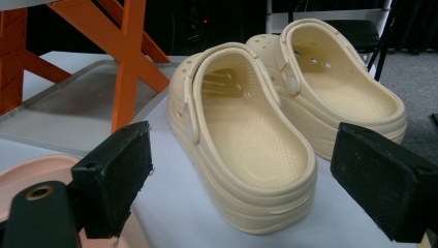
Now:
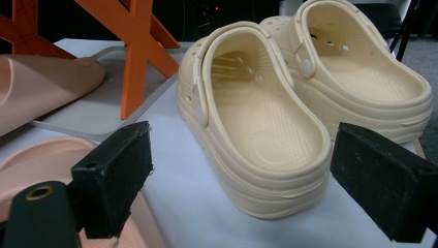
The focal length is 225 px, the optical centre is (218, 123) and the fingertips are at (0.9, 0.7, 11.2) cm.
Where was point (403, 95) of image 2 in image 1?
[380, 112]
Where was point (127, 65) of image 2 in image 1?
[118, 81]
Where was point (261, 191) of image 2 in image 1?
[251, 208]
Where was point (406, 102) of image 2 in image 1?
[383, 120]
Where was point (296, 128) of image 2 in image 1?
[283, 145]
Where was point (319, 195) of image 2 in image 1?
[307, 209]
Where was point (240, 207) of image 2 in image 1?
[231, 223]
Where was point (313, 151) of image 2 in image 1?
[299, 167]
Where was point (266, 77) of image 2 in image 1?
[254, 94]
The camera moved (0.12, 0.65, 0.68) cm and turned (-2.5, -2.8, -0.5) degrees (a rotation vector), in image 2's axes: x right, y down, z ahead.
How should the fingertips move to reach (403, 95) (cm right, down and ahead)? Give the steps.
In image 1: (380, 112)
Lens distortion: small
With the camera's turn undone = (380, 112) rotated by (2.5, 2.8, 0.5) degrees = (398, 103)
Disparity in y = 103 - 95 = 8 px, too small to triangulate
Depth by eye ≈ 20.4 cm
Right of the camera = (x - centre x) × depth / focal length = (403 - 218) × 20.4 / 225 = 16.8 cm
Down from the camera = (y - centre y) × depth / focal length = (95 - 123) × 20.4 / 225 = -2.5 cm
Offset = (right, down, depth) - fingertips = (16.8, -2.5, 20.4) - (0.9, 0.7, 11.2) = (15.9, -3.2, 9.2) cm
If I closed now, would that point be between the fingertips? no
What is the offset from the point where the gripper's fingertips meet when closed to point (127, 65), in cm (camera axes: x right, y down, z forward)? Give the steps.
In image 1: (118, 81)
Lens distortion: small
With the camera's turn undone = (118, 81) rotated by (2.5, 2.8, 0.5) degrees = (130, 71)
Disparity in y = 71 - 65 = 6 px, too small to triangulate
Depth by eye ≈ 26.9 cm
Right of the camera = (x - centre x) × depth / focal length = (127 - 218) × 26.9 / 225 = -10.9 cm
Down from the camera = (y - centre y) × depth / focal length = (65 - 123) × 26.9 / 225 = -6.9 cm
Offset = (right, down, depth) - fingertips = (-10.9, -6.9, 26.9) - (0.9, 0.7, 11.2) = (-11.8, -7.6, 15.7) cm
If I closed now, would that point be between the fingertips? no
